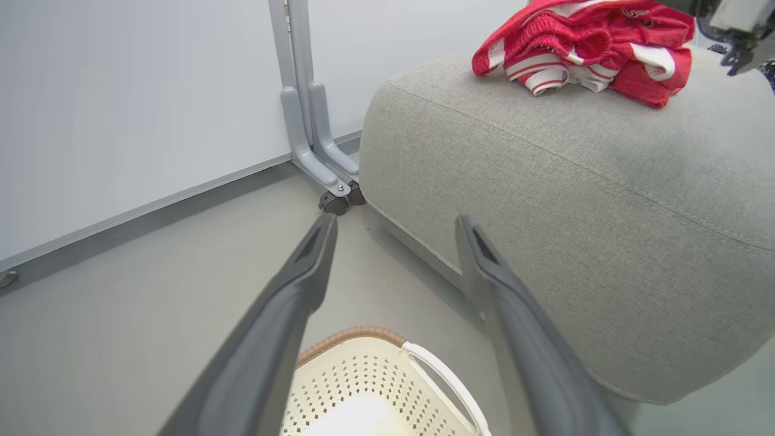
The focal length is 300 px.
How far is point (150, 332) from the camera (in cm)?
45.6
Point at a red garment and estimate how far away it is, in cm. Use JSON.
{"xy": [601, 44], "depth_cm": 31.8}
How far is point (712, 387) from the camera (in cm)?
43.9
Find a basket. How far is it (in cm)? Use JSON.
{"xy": [364, 389], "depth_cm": 38.7}
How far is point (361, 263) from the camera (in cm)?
58.7
